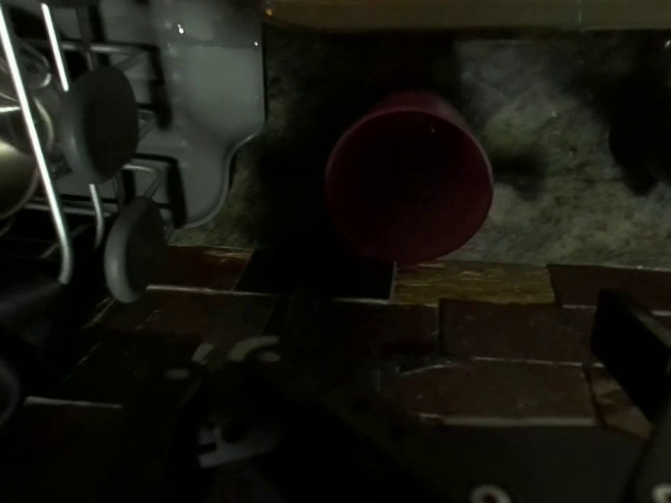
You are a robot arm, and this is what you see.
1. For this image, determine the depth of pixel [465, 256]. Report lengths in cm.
33.9 centimeters
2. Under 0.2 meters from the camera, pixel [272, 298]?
no
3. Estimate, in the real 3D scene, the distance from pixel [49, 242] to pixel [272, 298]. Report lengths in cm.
13.4 centimeters
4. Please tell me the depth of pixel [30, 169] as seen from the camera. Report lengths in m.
0.265 meters
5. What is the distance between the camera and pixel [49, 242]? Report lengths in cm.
30.9 centimeters
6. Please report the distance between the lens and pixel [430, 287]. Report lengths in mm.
320 millimeters
